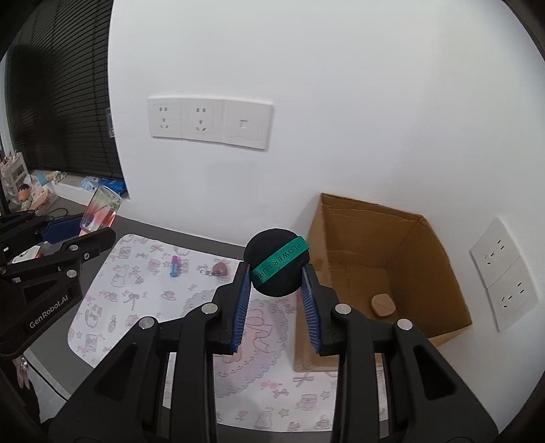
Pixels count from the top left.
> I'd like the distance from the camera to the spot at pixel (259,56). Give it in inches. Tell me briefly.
The spot at pixel (259,56) sits 10.2 inches from the camera.
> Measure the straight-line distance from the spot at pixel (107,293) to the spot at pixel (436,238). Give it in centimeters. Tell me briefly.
distance from the spot at pixel (107,293) to the spot at pixel (436,238) is roughly 81.5 centimeters
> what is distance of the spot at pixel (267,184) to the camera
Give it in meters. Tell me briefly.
The distance between the lens and the spot at pixel (267,184) is 0.425 meters.
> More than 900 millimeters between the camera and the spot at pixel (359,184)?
No
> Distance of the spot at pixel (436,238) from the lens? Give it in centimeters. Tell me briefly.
Relative to the camera, the spot at pixel (436,238) sits at a depth of 38.4 centimeters.
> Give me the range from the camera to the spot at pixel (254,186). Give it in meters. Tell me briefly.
The range from the camera to the spot at pixel (254,186) is 0.435 meters.
